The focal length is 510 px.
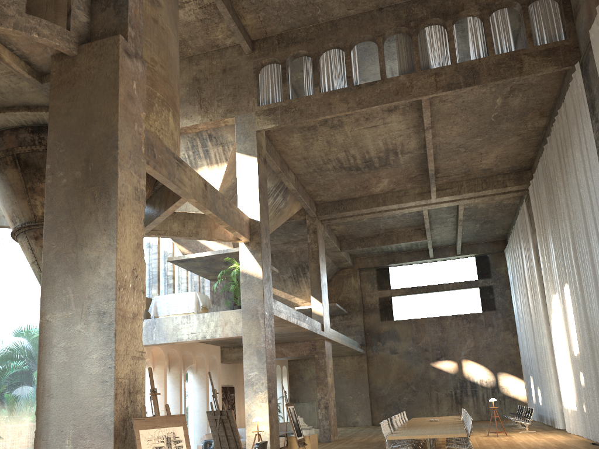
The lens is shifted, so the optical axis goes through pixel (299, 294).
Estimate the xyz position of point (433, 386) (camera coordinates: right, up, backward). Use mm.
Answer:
(7165, -4922, -27437)

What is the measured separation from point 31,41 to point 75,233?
2.70m

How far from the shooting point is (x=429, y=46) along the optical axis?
13.3m

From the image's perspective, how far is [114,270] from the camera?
6137 mm

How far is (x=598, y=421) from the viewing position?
13.1 m

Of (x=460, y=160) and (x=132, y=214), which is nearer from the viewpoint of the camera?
(x=132, y=214)

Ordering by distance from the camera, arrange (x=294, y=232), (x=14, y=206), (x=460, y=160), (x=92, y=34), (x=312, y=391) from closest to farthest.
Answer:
(x=92, y=34) → (x=14, y=206) → (x=460, y=160) → (x=294, y=232) → (x=312, y=391)

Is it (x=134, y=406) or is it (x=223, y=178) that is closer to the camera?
(x=134, y=406)

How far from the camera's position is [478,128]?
1561 centimetres

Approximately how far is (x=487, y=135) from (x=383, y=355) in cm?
1502

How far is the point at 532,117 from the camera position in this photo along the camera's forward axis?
1511 centimetres

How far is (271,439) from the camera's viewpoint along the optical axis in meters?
12.3

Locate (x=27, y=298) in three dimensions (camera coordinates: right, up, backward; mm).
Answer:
(-27294, -449, -51528)

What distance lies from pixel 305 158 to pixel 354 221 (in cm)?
683

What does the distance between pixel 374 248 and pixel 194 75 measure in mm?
15180

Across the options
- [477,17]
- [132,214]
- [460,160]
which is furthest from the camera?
[460,160]

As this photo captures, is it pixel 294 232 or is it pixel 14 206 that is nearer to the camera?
pixel 14 206

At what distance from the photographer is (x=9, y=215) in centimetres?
920

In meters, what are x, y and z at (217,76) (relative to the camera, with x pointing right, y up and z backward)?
(-2.31, 6.14, -14.53)

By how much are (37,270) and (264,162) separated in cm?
698

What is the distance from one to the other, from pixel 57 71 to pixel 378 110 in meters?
9.38

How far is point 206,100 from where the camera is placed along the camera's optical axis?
47.5 feet

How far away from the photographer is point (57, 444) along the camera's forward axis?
5931 mm
